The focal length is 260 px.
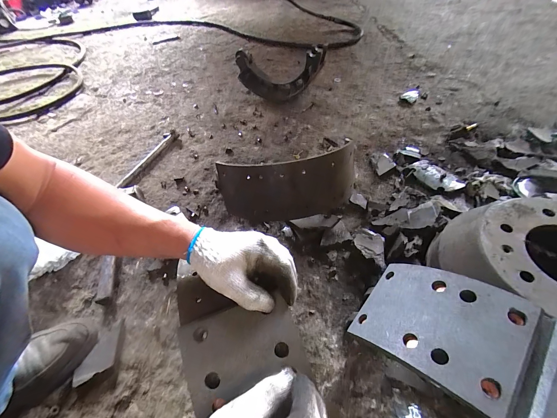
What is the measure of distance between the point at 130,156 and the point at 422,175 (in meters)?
0.902

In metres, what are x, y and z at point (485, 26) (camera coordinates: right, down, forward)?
(1.147, -1.010, 1.425)

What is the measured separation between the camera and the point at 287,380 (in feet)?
0.870

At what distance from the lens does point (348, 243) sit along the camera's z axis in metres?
0.551

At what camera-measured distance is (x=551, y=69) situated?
3.232 feet

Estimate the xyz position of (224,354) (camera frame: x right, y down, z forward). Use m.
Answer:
(-0.060, 0.163, 0.289)

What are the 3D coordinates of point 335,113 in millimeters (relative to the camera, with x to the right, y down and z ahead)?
(201, -339, 912)

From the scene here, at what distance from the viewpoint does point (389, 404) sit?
1.242 ft

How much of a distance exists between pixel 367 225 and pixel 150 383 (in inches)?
20.05

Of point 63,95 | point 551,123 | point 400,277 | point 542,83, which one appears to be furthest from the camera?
point 63,95

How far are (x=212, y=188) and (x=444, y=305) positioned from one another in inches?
22.75

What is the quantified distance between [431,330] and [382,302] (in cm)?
7.4

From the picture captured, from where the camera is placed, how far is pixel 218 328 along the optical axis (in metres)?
0.302

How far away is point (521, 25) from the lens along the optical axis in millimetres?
1368

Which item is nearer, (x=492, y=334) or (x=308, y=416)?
(x=308, y=416)

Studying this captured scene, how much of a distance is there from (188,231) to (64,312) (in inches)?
16.77

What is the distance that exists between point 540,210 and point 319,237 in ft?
1.214

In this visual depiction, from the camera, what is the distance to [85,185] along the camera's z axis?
32.6 centimetres

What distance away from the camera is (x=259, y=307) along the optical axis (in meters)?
0.293

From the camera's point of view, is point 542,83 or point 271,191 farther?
point 542,83

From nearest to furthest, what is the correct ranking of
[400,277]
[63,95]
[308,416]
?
[308,416]
[400,277]
[63,95]

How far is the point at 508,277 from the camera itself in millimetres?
354

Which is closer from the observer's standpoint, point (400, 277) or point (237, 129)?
point (400, 277)
